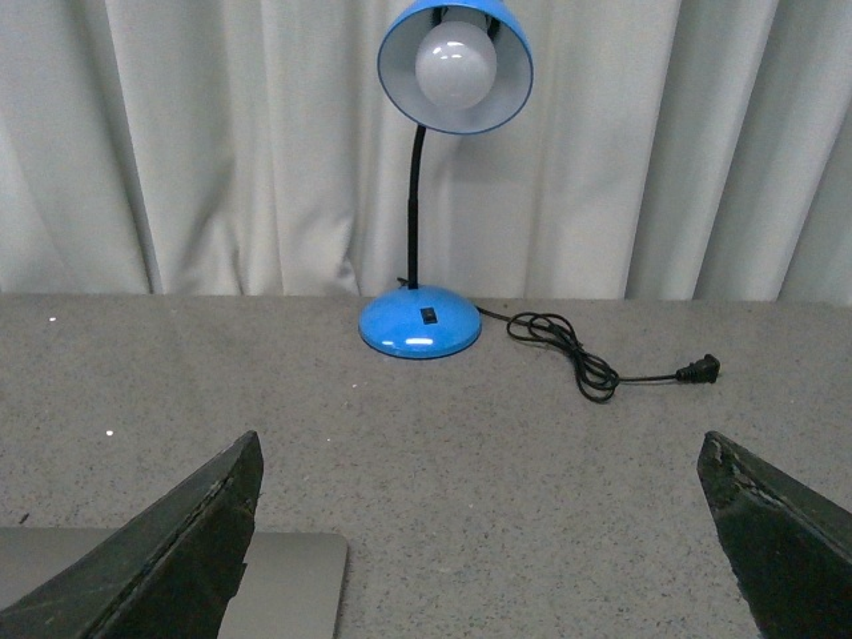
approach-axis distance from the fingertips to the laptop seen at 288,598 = 119 millimeters
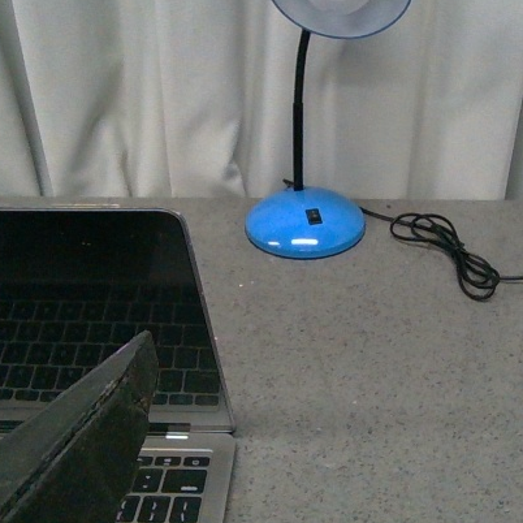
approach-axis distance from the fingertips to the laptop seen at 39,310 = 129 millimeters
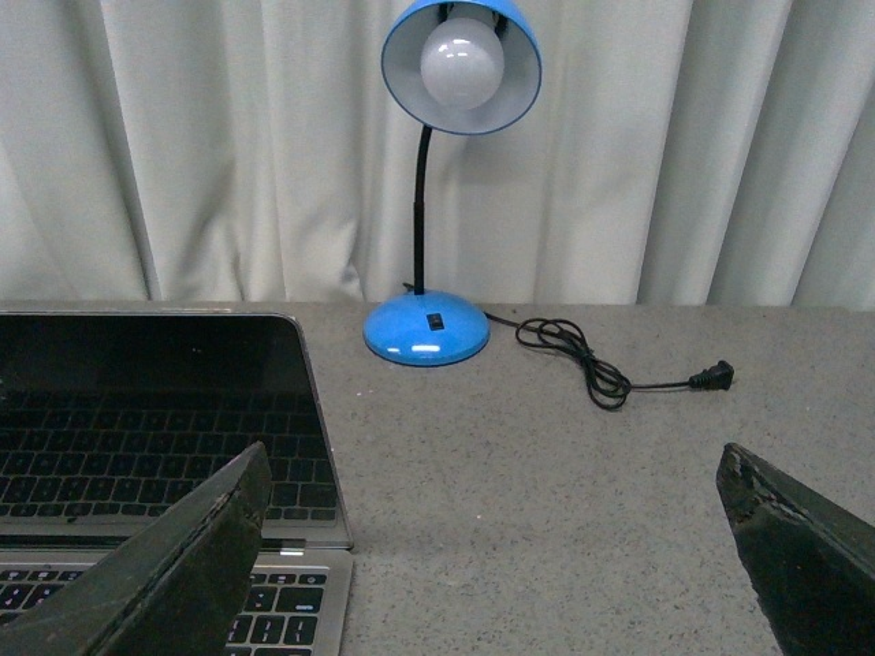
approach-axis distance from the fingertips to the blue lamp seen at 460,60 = 337 millimeters
